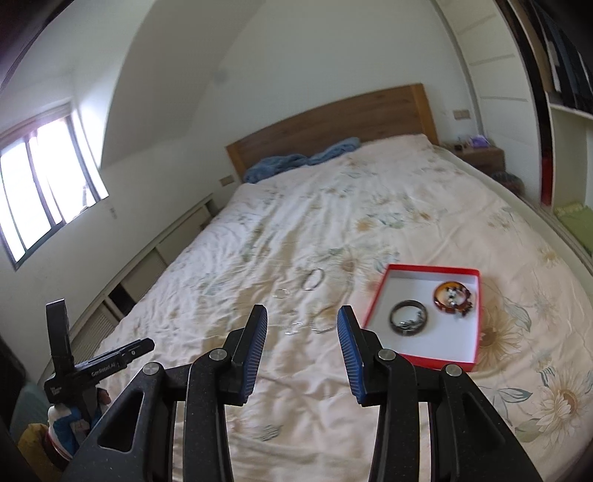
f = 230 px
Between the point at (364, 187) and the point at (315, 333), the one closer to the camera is the point at (315, 333).
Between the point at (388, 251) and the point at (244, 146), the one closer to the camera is the point at (388, 251).
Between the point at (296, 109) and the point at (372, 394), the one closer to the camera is the point at (372, 394).
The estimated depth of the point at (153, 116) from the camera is 150 centimetres.
